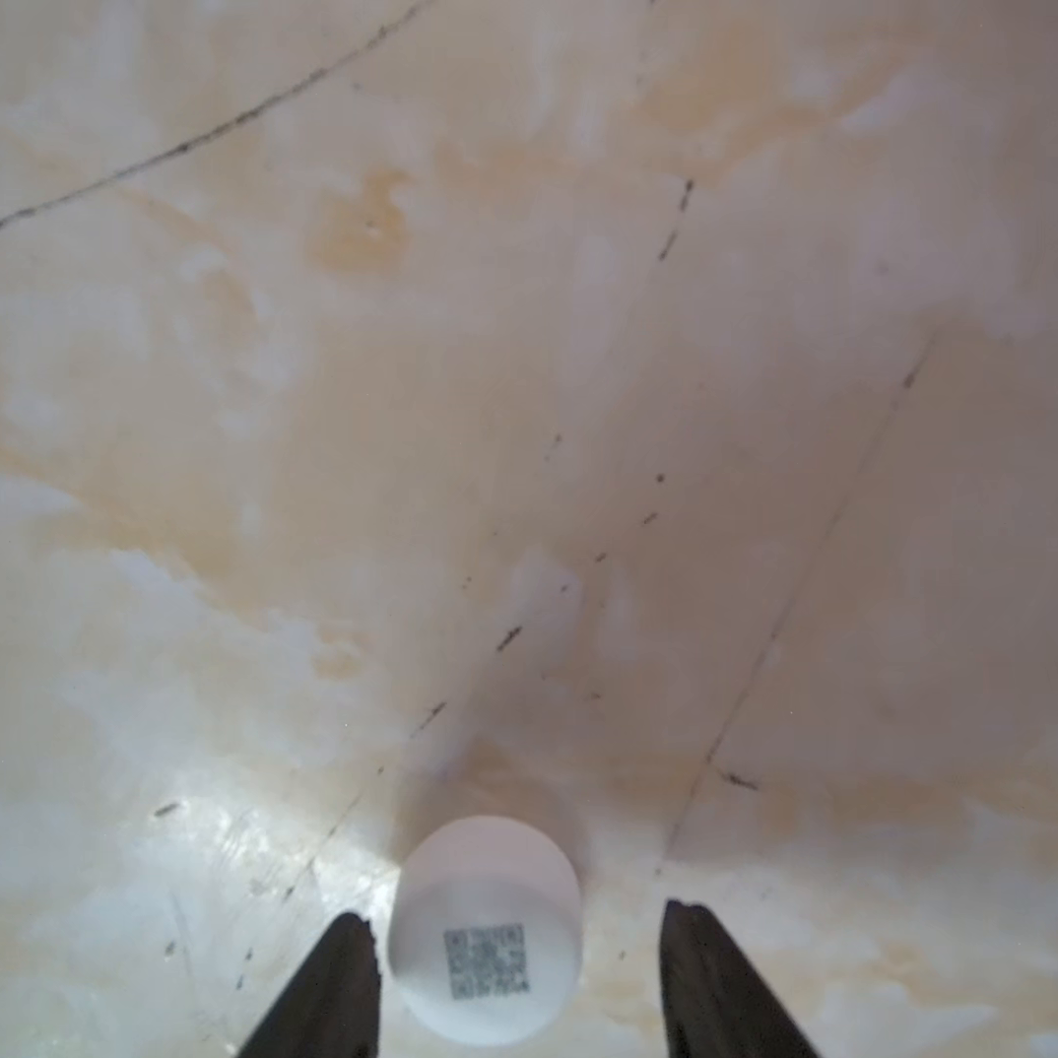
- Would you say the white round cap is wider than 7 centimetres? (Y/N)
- N
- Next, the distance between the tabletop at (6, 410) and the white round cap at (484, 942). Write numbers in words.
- ten centimetres
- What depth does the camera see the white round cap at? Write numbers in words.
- ten centimetres
